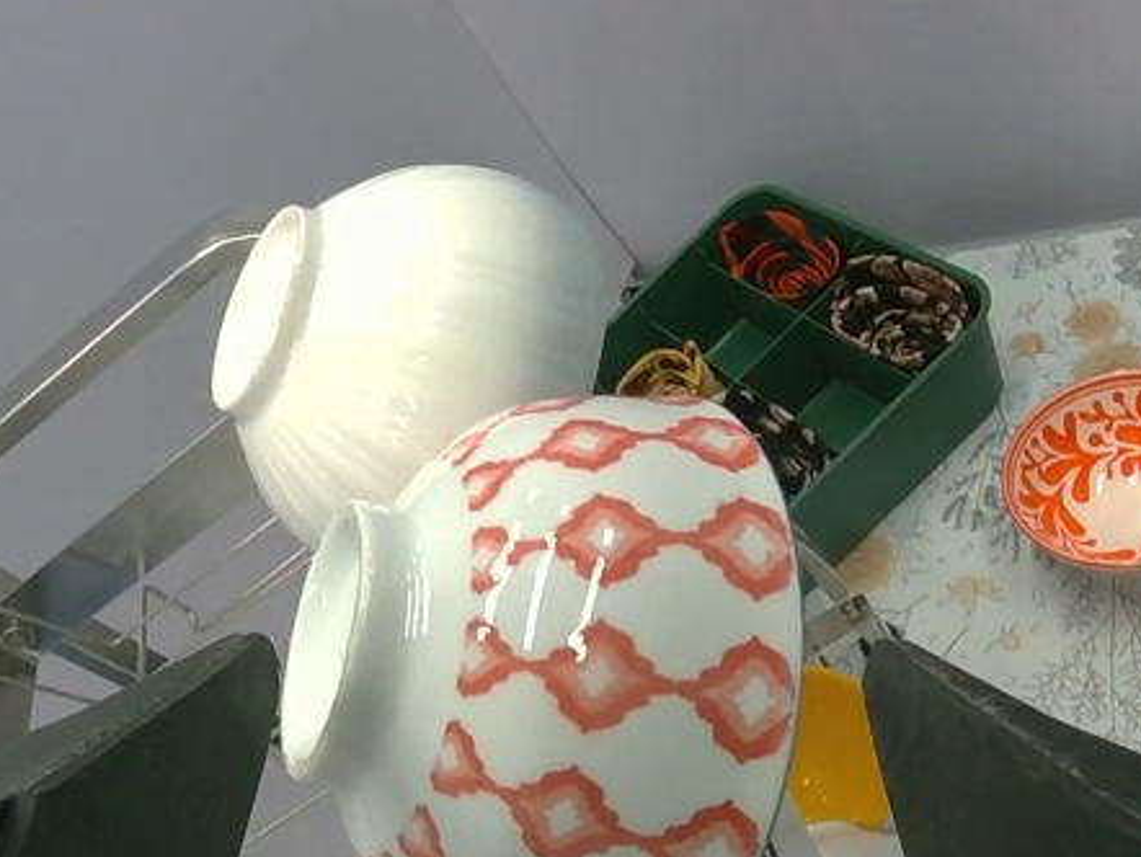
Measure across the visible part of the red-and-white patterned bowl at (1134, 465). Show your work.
Physical size ≈ 10.3 cm
Edge pixels: (1133, 370), (1133, 569)
Apparent size = 569 − 370 = 199 px
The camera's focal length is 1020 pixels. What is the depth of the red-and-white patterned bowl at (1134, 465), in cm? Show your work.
Distance from the camera = focal length × physical size / apparent size = 1020 × 10.3 / 199 = 52.8 cm
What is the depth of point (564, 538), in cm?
15.2
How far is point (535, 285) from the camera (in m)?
0.233
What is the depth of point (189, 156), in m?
0.567
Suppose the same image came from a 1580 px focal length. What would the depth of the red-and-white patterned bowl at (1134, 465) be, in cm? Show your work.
Distance from the camera = focal length × physical size / apparent size = 1580 × 10.3 / 199 = 81.8 cm
